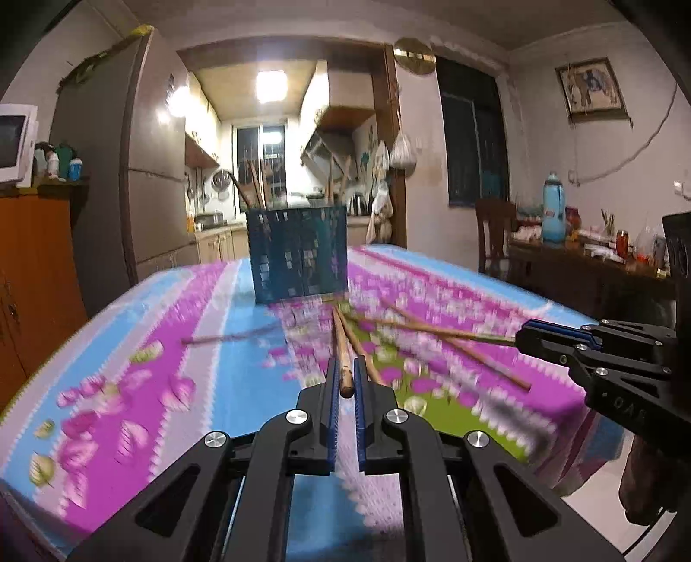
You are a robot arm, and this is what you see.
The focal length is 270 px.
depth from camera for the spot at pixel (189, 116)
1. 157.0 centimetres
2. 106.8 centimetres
1. 157.0 centimetres
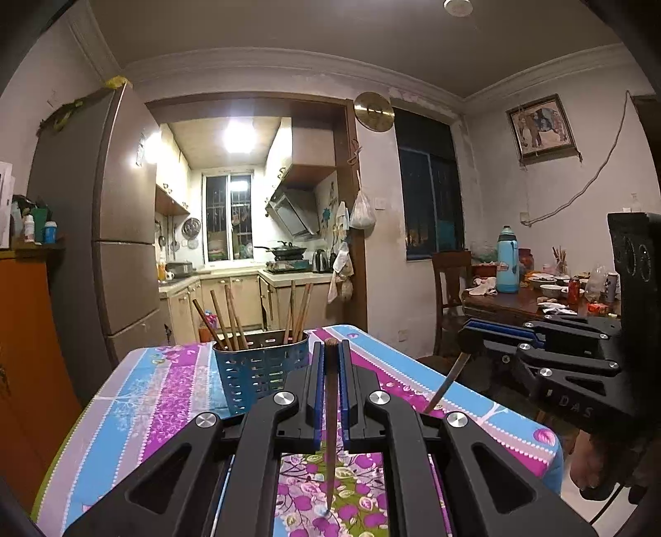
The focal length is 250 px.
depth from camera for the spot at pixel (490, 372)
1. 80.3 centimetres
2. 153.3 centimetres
2. 153.3 centimetres
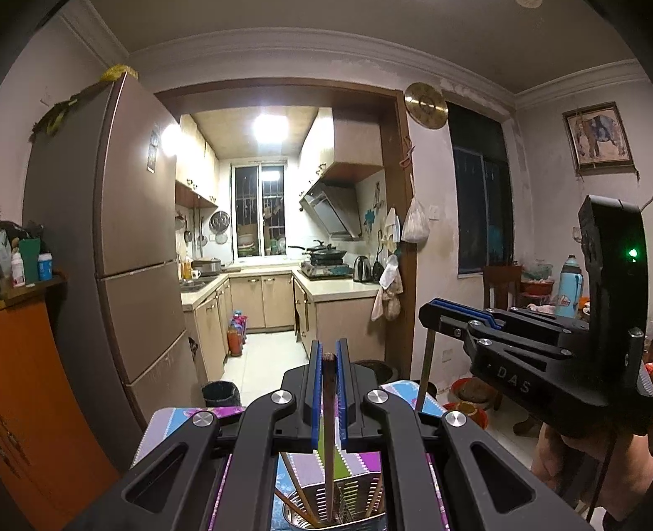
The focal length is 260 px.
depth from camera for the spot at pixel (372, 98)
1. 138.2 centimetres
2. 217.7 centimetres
1. 138.2 centimetres
